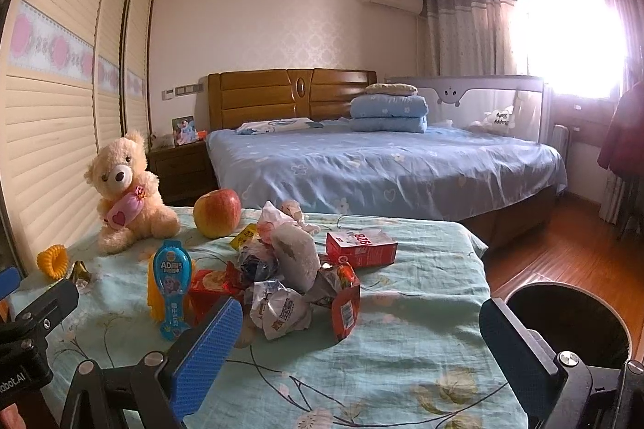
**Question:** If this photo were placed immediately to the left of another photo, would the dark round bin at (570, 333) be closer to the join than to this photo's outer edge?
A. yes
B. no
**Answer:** A. yes

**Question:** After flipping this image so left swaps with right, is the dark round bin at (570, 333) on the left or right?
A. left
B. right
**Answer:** A. left

